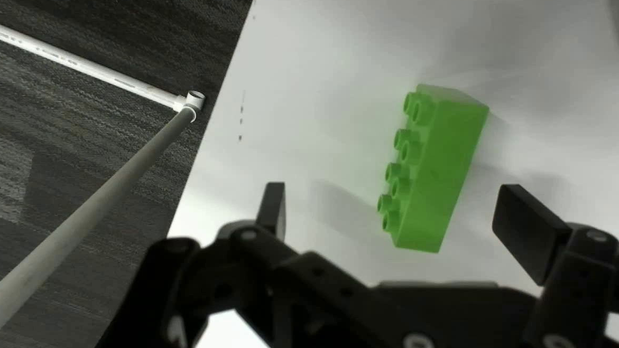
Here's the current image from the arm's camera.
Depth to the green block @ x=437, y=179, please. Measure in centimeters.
14.9 centimeters from the camera.
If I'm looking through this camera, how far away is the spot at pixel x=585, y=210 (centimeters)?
About 19.3 centimeters.
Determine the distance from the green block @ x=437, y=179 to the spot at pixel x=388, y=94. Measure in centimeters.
Just about 4.7 centimeters.
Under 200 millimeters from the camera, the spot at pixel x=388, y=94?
Yes.
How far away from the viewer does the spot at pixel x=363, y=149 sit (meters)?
0.183 meters or so.
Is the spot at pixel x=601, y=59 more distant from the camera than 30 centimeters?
No.
